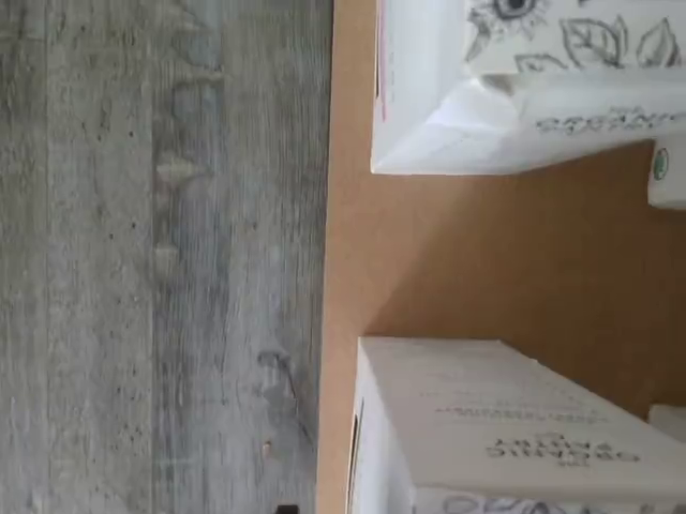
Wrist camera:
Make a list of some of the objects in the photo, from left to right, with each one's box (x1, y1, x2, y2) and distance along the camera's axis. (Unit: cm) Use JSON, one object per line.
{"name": "brown cardboard sheet", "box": [317, 0, 686, 514], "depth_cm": 29.1}
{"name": "white cardboard box", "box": [348, 337, 686, 514], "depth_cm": 14.7}
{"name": "white cardboard box", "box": [371, 0, 686, 175], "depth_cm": 11.5}

